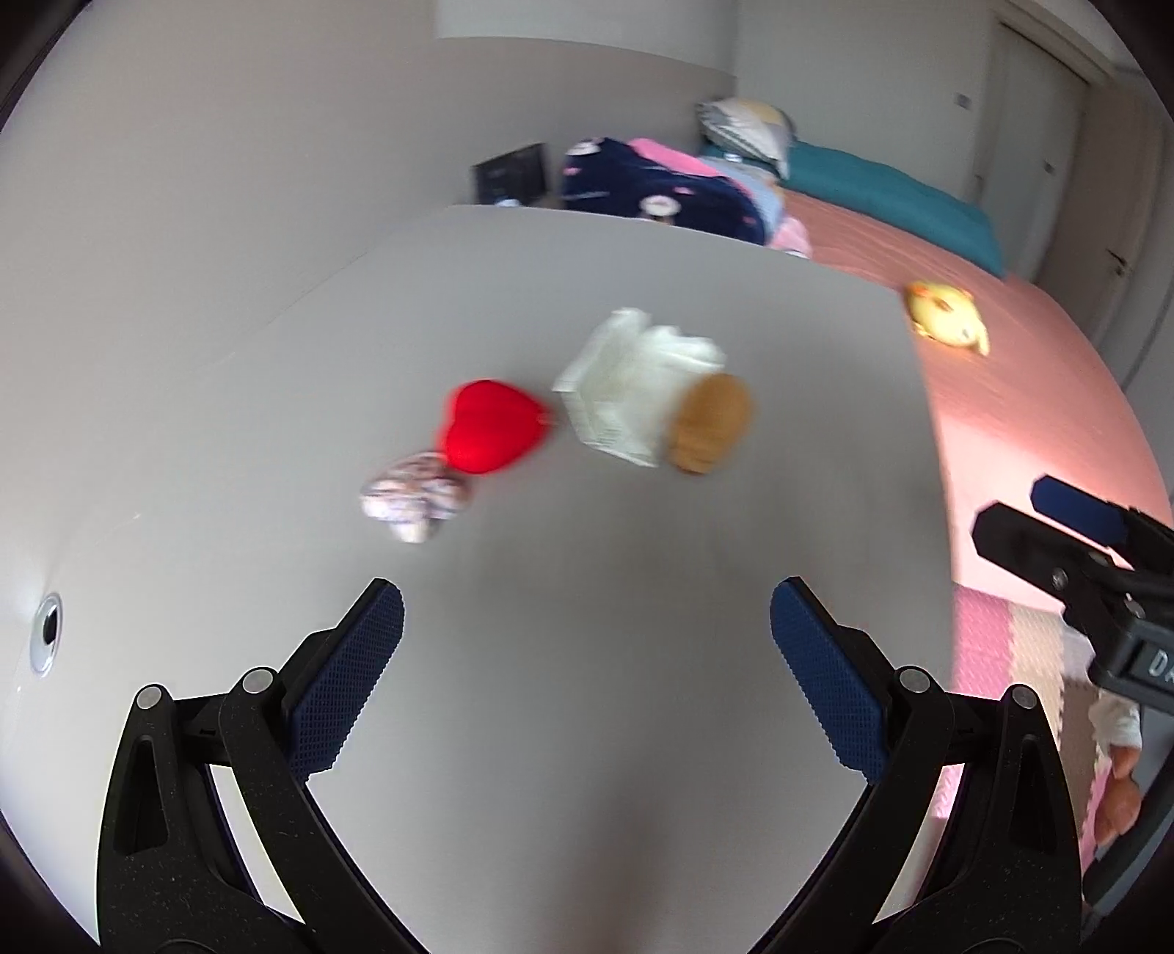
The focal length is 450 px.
**Question:** Please check if the red heart at pixel (495, 425)'s width goes beyond 26 mm. Yes or no?
**Answer:** Yes.

**Question:** What's the length of the vector from the yellow plush toy at pixel (943, 312) to the red heart at pixel (495, 425)? I need it in mm. Digits only.
**Answer:** 1048

**Question:** Guess how far the red heart at pixel (495, 425) is from the lens. I need it in mm. Digits only.
**Answer:** 184

